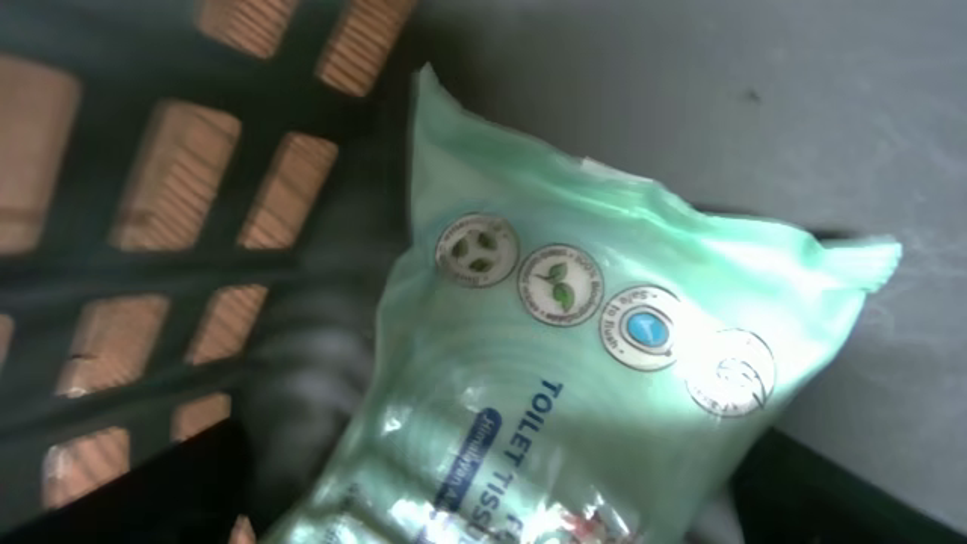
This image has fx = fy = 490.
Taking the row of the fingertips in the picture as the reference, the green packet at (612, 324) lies above it.
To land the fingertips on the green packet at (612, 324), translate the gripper 2.3 cm right, 2.7 cm up and 0.2 cm forward.
